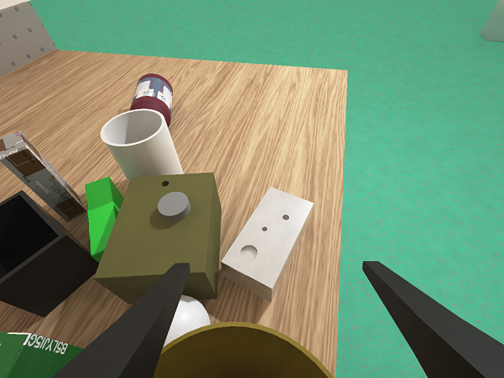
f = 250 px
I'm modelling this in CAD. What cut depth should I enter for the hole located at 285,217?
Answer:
approximately 4 millimeters
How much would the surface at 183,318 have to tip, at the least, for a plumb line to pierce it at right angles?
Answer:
approximately 25 deg
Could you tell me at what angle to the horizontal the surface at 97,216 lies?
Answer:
approximately 0 deg
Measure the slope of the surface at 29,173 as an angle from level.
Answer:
approximately 90 deg
